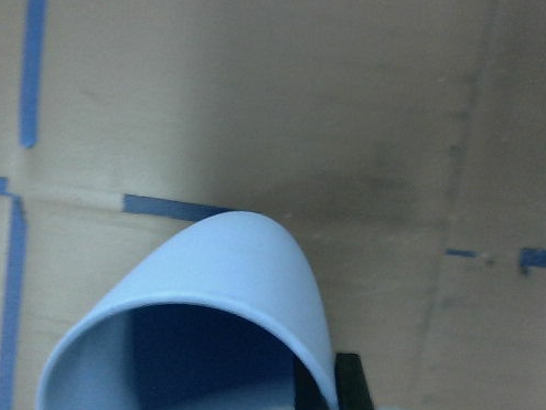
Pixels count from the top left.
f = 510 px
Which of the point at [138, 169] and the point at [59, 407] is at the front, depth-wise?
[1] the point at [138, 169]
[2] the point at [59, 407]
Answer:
2
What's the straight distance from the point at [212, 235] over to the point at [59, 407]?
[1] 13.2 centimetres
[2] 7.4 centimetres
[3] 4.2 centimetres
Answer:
2
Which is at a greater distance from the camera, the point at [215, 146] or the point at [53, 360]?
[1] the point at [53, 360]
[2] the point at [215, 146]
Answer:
2
